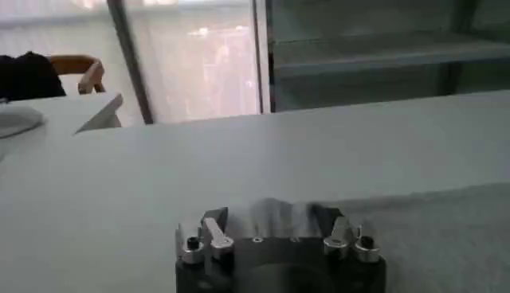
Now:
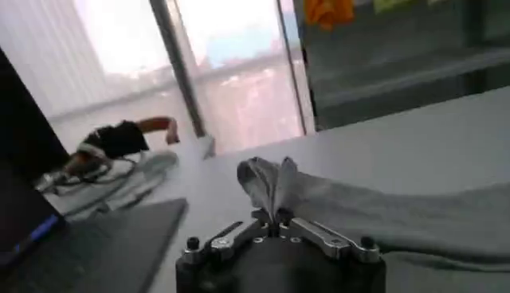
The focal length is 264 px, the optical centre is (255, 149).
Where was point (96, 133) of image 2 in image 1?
out of view
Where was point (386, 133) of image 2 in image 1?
[359, 135]
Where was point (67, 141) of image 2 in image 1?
out of view
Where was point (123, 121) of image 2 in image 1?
[29, 53]
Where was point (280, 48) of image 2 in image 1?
out of view
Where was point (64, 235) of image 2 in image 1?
out of view
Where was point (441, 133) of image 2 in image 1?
[443, 152]
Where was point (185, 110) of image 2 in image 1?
[119, 51]
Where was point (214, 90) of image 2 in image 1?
[160, 30]
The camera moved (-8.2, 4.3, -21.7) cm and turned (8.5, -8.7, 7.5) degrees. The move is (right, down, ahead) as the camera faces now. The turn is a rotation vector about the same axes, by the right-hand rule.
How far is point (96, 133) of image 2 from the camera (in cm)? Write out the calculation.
Same point in image 1: out of view, so can't triangulate
Estimated depth: about 154.7 cm
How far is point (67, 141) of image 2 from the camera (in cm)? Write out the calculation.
Same point in image 1: out of view, so can't triangulate
Estimated depth: about 194.0 cm
